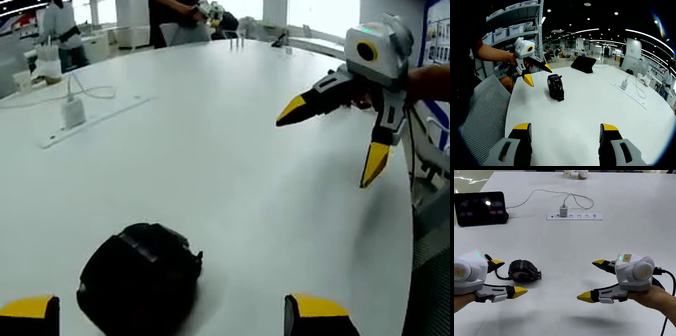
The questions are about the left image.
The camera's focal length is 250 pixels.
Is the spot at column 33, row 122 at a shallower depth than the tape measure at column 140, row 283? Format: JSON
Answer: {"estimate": false}
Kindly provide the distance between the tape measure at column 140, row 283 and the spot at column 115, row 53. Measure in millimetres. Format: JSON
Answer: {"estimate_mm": 5910}
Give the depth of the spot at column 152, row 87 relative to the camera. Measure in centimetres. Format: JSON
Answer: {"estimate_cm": 66.5}
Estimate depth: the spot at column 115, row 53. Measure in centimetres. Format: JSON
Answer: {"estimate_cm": 483.3}
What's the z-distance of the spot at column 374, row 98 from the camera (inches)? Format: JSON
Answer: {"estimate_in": 10.5}
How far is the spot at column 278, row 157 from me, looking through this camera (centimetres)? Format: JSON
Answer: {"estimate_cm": 39.7}
